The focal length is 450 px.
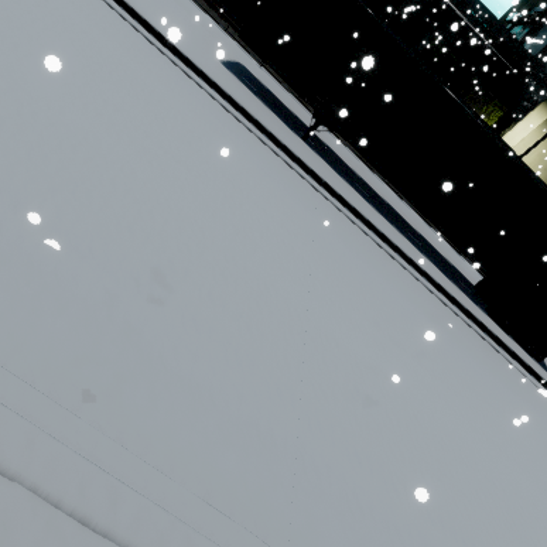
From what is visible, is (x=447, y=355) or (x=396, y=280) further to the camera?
(x=396, y=280)

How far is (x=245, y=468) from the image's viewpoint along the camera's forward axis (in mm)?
4039

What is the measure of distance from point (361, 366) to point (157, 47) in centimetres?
953

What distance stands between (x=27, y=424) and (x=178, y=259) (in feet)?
10.9

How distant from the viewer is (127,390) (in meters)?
3.72

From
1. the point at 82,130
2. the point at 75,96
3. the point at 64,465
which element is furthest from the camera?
the point at 75,96

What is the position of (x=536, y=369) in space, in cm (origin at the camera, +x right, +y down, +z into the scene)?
(833, 316, 1532)

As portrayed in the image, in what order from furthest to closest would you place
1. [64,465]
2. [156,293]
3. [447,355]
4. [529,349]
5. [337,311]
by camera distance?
[529,349], [447,355], [337,311], [156,293], [64,465]

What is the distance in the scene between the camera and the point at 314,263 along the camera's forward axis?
8.99 metres

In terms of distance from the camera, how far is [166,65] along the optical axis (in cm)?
1131

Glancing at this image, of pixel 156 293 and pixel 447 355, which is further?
pixel 447 355

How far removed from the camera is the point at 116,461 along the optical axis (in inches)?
122

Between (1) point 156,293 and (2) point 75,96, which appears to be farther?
(2) point 75,96

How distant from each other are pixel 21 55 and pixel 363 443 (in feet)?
23.8

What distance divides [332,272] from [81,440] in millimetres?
6947

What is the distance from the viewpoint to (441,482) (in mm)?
6506

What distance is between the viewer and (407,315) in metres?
10.9

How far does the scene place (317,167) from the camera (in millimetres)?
13776

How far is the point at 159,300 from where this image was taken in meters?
4.85

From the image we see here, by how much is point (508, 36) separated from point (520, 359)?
1274 inches

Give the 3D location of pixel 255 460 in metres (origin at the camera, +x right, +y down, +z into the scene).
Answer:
(-0.18, 1.80, 4.22)

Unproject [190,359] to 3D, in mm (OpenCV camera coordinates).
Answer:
(-873, 901, 4556)

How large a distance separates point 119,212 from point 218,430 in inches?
117
